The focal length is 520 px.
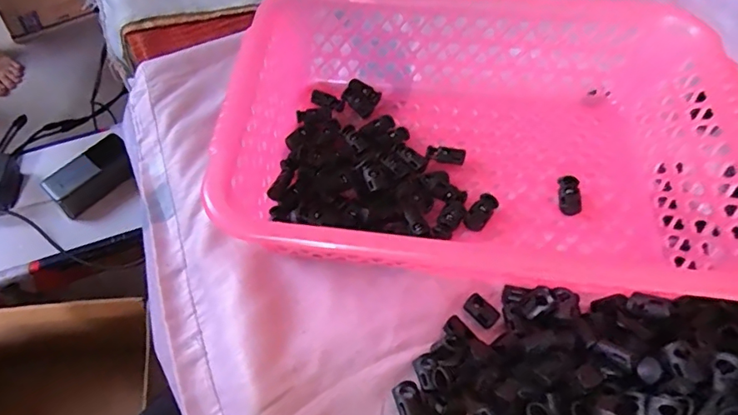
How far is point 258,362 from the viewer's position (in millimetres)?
288

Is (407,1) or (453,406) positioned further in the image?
(407,1)

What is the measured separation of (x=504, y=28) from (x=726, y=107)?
14.1cm

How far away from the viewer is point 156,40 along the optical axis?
443 mm

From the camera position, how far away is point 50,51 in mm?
1119

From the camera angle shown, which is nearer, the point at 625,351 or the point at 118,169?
the point at 625,351

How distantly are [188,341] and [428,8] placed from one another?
282 millimetres

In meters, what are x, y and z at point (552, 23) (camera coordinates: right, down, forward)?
(0.127, -0.131, 0.390)

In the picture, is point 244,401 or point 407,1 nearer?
point 244,401

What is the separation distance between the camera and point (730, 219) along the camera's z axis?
0.325 meters

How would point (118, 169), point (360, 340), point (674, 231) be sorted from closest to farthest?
point (360, 340) < point (674, 231) < point (118, 169)

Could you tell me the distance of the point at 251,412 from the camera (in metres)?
0.278

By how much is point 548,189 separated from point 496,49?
11.0 centimetres

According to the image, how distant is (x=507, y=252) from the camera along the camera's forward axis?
0.359 meters

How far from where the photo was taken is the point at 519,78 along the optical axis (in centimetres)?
42.2

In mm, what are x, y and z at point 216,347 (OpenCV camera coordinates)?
(-92, 84, 304)

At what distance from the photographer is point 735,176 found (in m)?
0.327

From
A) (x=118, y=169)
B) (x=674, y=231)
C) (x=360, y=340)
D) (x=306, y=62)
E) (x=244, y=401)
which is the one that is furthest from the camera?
(x=118, y=169)

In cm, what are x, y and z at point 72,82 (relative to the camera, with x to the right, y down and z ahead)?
(-69.5, -29.2, 112.0)

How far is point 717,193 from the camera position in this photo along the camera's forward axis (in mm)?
335

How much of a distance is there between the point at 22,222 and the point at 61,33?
2.214 feet

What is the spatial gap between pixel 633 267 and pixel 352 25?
0.250 metres

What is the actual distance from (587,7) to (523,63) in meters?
0.054
